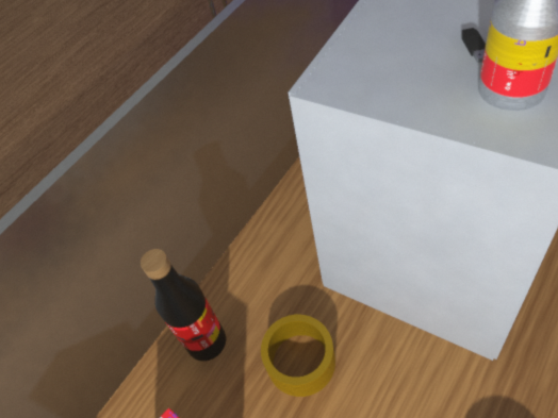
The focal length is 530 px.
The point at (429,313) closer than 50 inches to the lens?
Yes
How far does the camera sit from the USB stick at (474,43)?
Around 19.3 inches
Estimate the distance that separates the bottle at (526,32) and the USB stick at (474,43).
Around 4.3 inches
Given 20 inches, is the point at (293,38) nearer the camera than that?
No
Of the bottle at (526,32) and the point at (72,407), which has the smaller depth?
The bottle at (526,32)
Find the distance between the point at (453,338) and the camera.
Around 28.0 inches
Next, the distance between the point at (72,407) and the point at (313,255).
Around 19.3 inches
